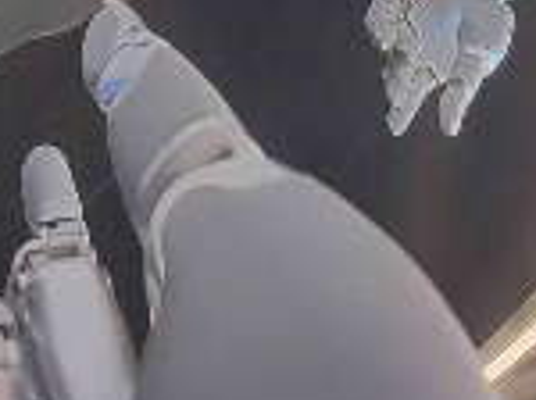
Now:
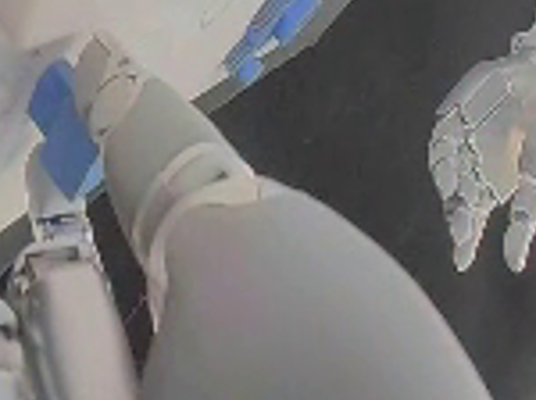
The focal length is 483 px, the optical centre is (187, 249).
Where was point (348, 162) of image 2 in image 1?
[300, 74]
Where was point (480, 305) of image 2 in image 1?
[432, 226]
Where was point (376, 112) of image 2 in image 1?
[330, 25]
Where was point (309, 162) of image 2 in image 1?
[260, 73]
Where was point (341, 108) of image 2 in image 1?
[294, 20]
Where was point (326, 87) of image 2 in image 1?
out of view
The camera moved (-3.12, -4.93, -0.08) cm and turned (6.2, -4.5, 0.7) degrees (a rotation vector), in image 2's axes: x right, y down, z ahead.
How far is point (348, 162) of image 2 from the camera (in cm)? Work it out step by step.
In image 1: (300, 74)
Lens distortion: too large to triangulate
Estimated depth ≈ 109.9 cm
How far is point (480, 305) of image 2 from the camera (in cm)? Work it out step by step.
In image 1: (432, 226)
Lens distortion: too large to triangulate
Estimated depth ≈ 115.1 cm
